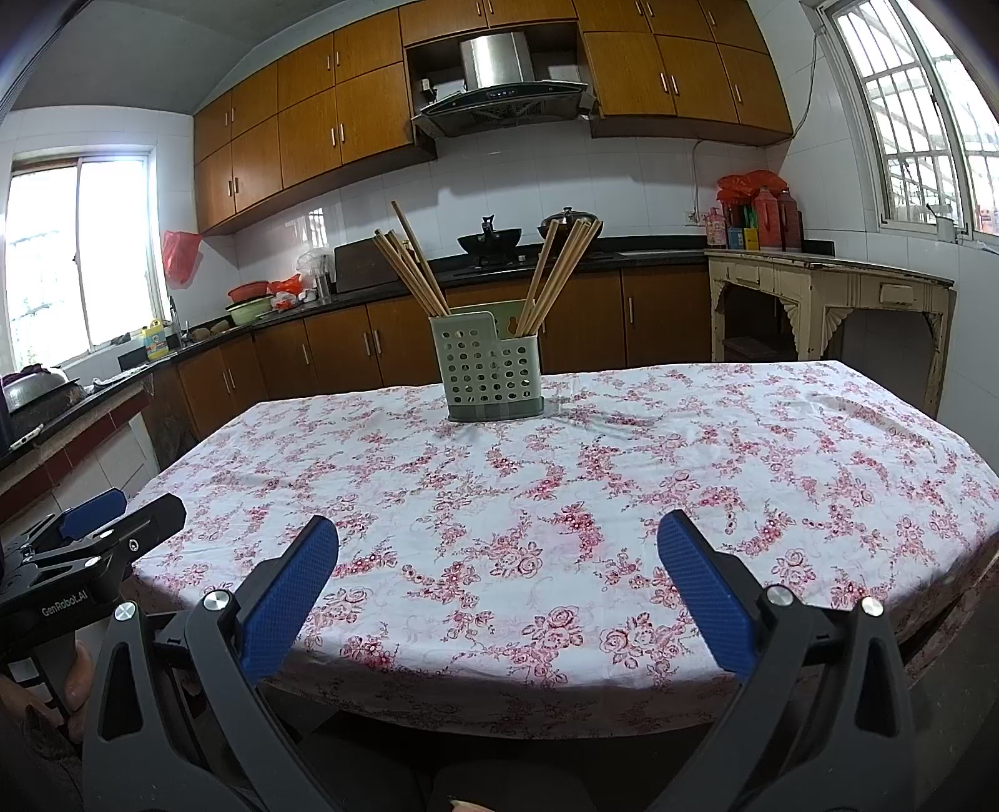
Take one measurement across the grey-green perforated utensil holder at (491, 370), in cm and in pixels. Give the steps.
Physical size ≈ 12.8 cm
Opposite edges: (440, 369), (538, 355)
Size in pixels = √((538 - 440)² + (369 - 355)²) = 99 px
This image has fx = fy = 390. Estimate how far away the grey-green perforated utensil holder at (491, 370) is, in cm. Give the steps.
Depth = focal length · physical size / size in pixels = 390 · 12.8 / 99 = 50.4 cm
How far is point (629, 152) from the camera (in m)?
1.744
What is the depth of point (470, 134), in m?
1.817
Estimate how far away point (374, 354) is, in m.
1.776
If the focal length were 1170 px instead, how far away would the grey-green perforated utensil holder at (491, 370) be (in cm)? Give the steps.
Depth = focal length · physical size / size in pixels = 1170 · 12.8 / 99 = 151.3 cm
